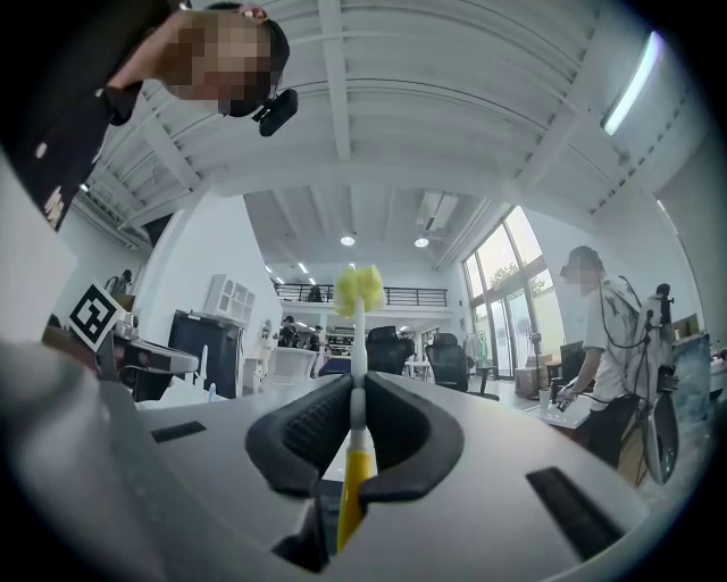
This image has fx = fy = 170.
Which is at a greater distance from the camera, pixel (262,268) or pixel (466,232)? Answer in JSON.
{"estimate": "pixel (466,232)"}
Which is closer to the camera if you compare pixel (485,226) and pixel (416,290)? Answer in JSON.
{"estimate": "pixel (485,226)"}
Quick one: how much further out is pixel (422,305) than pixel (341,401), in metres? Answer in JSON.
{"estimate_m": 6.27}
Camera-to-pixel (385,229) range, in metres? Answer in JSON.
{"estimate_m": 5.39}
